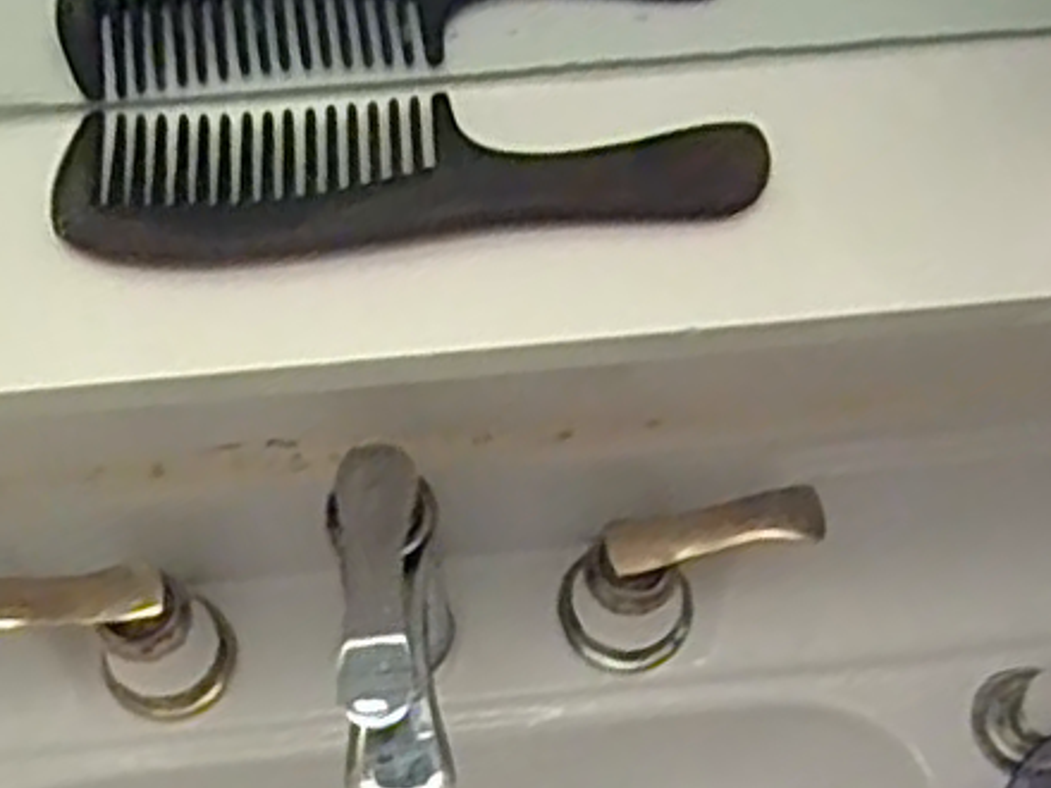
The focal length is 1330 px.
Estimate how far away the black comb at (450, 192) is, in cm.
37.4
